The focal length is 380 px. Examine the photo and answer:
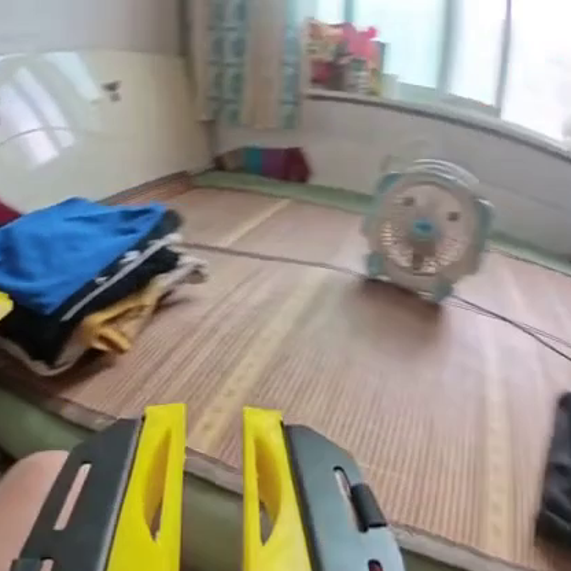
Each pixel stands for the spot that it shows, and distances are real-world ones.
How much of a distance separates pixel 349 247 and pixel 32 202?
0.920 meters

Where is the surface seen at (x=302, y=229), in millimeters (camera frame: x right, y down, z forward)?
(56, -179, 1268)

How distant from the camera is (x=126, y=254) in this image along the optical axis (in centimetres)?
60.1

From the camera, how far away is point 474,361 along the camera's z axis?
69.9cm

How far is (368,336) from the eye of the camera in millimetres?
724

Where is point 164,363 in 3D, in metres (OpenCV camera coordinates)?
(-0.197, 0.120, 0.596)

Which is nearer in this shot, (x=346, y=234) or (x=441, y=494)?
(x=441, y=494)

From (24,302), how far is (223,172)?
162.2cm

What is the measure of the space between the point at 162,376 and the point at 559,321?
3.355ft

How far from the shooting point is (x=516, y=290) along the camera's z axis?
1.088 m

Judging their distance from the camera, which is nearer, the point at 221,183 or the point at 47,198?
the point at 47,198

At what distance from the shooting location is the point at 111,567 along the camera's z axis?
0.172 ft

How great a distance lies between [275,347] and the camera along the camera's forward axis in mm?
656

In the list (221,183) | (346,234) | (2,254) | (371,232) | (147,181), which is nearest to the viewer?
(2,254)

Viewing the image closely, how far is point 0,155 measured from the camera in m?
0.870

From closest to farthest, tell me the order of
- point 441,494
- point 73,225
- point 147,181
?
point 441,494, point 73,225, point 147,181

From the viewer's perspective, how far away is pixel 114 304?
0.575 metres

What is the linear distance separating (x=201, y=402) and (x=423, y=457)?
12.74 inches

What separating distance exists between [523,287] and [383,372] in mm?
773

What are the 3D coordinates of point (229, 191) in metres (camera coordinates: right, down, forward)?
(-0.229, -0.414, 1.694)

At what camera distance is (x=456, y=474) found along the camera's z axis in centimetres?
45.2

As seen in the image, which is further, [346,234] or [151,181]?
[151,181]

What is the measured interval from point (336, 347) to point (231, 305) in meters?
0.231
